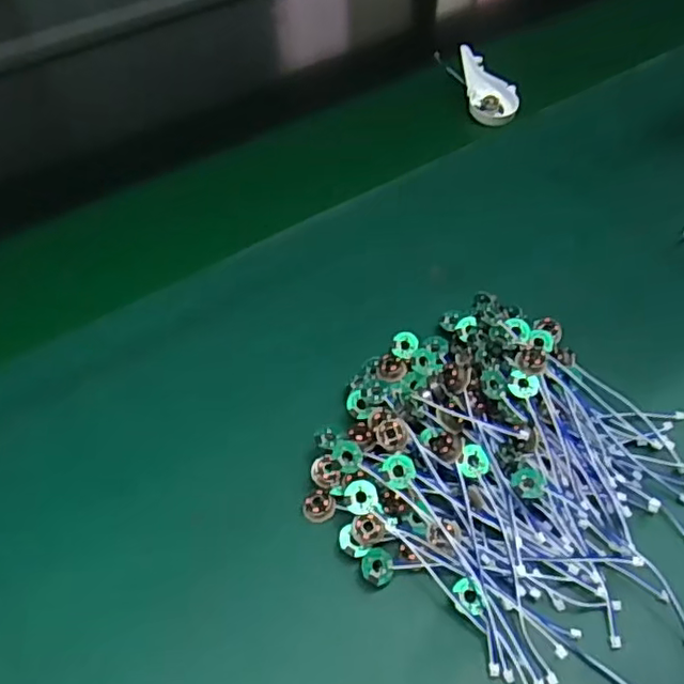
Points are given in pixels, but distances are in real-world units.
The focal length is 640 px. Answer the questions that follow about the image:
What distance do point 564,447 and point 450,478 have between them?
6.8 cm

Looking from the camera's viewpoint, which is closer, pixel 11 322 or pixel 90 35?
pixel 11 322

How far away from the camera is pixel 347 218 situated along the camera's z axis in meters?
0.503

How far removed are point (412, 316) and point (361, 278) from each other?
51 mm

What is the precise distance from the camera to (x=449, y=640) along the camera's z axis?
31.1cm

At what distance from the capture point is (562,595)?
0.320 meters

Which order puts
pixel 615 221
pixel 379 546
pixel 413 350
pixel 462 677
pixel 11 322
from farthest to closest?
pixel 11 322
pixel 615 221
pixel 413 350
pixel 379 546
pixel 462 677

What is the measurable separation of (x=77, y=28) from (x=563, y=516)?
2.401 ft

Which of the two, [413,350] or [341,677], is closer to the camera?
[341,677]

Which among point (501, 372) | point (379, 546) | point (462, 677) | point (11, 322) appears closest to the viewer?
point (462, 677)

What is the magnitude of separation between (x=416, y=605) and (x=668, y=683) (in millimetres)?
119

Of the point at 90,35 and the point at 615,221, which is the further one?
the point at 90,35

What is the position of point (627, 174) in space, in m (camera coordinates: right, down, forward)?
(0.247, -0.144, 0.553)

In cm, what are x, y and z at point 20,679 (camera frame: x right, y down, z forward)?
(-15.3, 16.1, 30.5)

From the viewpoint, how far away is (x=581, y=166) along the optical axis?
564 mm

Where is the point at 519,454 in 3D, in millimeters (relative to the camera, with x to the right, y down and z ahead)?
(97, 62, 351)

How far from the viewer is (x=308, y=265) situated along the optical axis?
481 millimetres

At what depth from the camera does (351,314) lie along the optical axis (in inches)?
17.89

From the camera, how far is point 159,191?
613mm

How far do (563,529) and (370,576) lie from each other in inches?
4.13

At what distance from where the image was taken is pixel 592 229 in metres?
0.510

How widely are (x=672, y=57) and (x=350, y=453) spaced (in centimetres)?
57.8

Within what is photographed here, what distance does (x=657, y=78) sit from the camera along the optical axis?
639 millimetres
